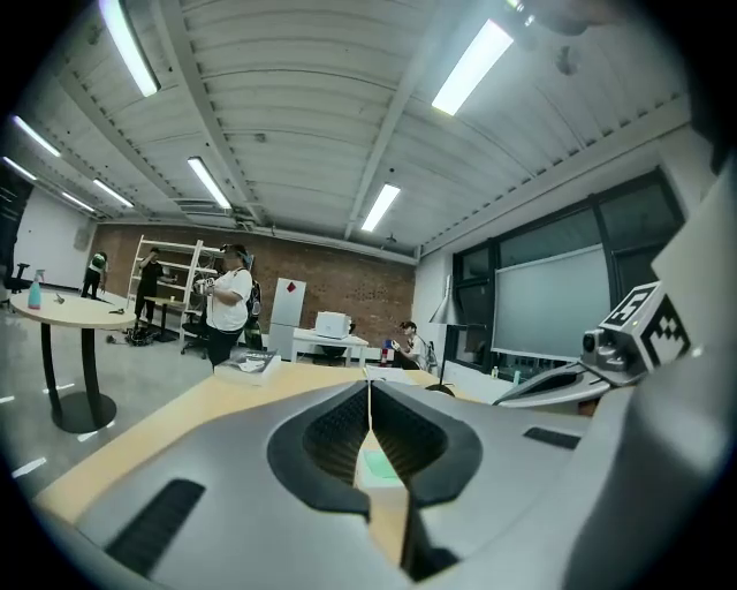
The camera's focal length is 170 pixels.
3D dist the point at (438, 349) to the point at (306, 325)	2.79 m.
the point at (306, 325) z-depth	3.69 m.
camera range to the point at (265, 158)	1.81 m.
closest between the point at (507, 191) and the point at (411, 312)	The point at (507, 191).
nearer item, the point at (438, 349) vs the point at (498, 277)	The point at (498, 277).
